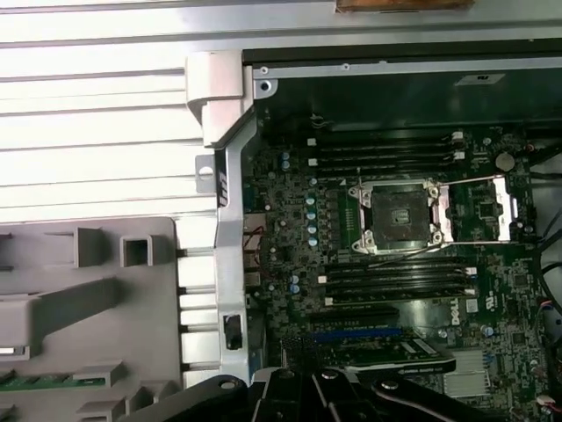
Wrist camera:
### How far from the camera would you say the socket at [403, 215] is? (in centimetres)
35.4 cm.

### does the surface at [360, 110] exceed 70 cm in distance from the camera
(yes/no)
No.

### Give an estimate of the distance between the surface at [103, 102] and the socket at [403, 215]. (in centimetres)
34.4 cm.

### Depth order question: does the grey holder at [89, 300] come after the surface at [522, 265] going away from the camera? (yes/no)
No.

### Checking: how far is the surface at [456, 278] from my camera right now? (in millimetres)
348 mm.

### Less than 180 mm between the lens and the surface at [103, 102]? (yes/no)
No.

